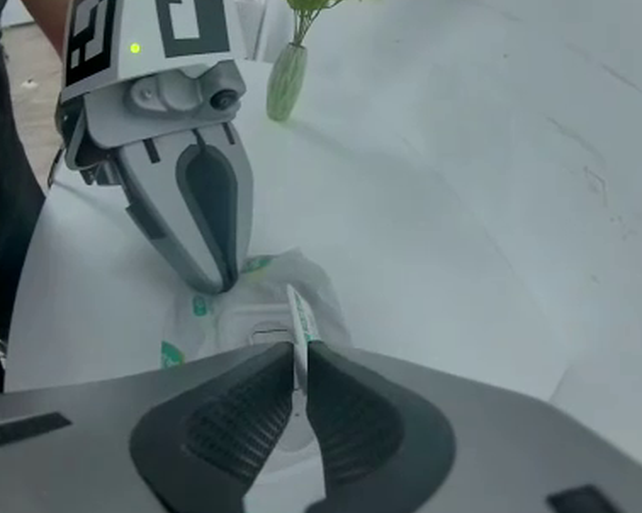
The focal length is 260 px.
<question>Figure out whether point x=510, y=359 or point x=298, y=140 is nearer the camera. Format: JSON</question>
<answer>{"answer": "point x=510, y=359"}</answer>
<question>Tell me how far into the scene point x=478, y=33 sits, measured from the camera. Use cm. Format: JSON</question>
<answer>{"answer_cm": 33.2}</answer>
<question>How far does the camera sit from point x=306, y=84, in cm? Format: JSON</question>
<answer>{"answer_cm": 60.4}</answer>
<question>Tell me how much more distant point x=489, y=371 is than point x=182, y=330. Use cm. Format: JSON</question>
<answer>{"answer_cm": 12.3}</answer>
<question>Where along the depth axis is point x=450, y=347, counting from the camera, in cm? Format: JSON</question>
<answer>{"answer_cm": 27.5}</answer>
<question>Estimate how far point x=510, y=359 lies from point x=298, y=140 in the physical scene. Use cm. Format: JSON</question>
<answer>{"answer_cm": 45.8}</answer>
